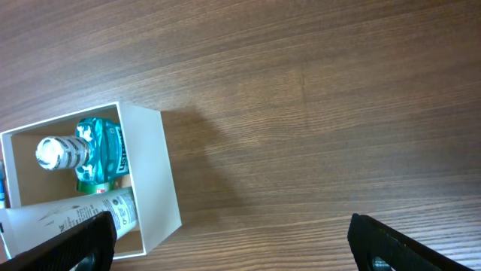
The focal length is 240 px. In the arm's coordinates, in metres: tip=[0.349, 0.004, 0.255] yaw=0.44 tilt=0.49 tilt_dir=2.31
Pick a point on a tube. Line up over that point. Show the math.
Tube: pixel (34, 222)
Spot straight below the gripper: (267, 165)
Error right in the image ≈ -0.189 m
Error up in the image ≈ -0.036 m
Image right, in the arm's axes = (cos(yaw), sin(yaw)) = (cos(0.44), sin(0.44)) = (0.905, 0.426)
Image up, in the arm's axes = (-sin(yaw), cos(yaw)) = (-0.426, 0.905)
Move = error right × image right + error up × image up = -0.189 × (0.905, 0.426) + (-0.036) × (-0.426, 0.905) = (-0.156, -0.113) m
Goal = tip + move = (0.349, 0.004) + (-0.156, -0.113) = (0.193, -0.109) m
Length of the move = √((-0.156)² + (-0.113)²) = 0.193 m
Already lined up (within 0.02 m)? 0.193 ≥ 0.02, so no
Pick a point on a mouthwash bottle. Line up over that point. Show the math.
Mouthwash bottle: pixel (91, 151)
Spot straight below the gripper: (267, 165)
Error right in the image ≈ -0.179 m
Error up in the image ≈ 0.022 m
Image right, in the arm's axes = (cos(yaw), sin(yaw)) = (cos(0.44), sin(0.44)) = (0.905, 0.426)
Image up, in the arm's axes = (-sin(yaw), cos(yaw)) = (-0.426, 0.905)
Move = error right × image right + error up × image up = -0.179 × (0.905, 0.426) + 0.022 × (-0.426, 0.905) = (-0.171, -0.056) m
Goal = tip + move = (0.349, 0.004) + (-0.171, -0.056) = (0.178, -0.052) m
Length of the move = √((-0.171)² + (-0.056)²) = 0.180 m
Already lined up (within 0.02 m)? 0.180 ≥ 0.02, so no
